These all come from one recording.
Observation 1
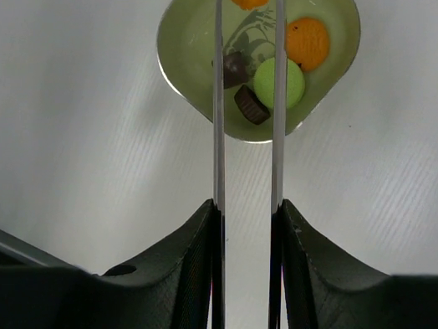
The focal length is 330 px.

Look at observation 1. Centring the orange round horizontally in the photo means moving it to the left.
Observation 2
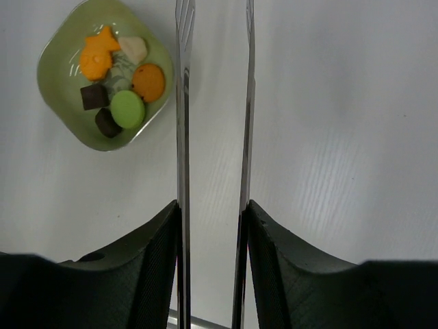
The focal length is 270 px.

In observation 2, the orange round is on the left.
